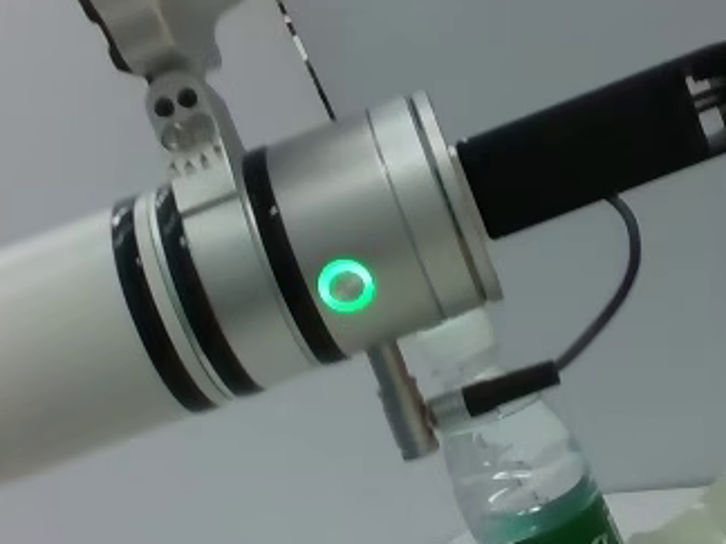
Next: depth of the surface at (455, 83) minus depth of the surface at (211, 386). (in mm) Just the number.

521

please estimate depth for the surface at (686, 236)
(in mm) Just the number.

763

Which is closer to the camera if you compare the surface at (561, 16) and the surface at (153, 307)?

surface at (153, 307)

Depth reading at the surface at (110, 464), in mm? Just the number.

907

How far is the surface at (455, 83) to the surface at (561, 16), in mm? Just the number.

117

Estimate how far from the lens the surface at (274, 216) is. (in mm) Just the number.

342

